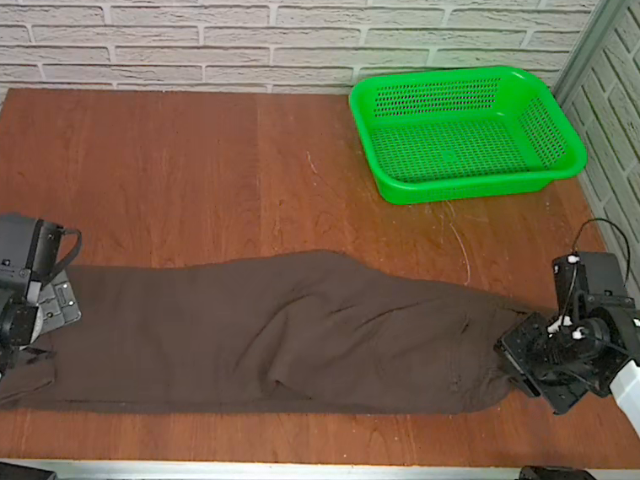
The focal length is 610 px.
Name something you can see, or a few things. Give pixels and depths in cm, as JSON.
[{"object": "green plastic basket", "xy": [456, 132], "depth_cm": 119.9}]
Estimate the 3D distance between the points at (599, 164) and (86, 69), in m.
1.010
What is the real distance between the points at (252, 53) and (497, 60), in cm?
49.1
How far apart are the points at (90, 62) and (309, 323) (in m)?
0.672
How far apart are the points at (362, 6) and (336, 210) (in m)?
0.379
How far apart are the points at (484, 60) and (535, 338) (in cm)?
66.9
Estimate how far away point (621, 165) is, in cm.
108.5
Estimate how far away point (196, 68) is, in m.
1.233
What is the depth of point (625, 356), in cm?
53.0
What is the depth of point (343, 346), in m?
0.882
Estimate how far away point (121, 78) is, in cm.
124.7
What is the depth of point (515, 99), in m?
1.185
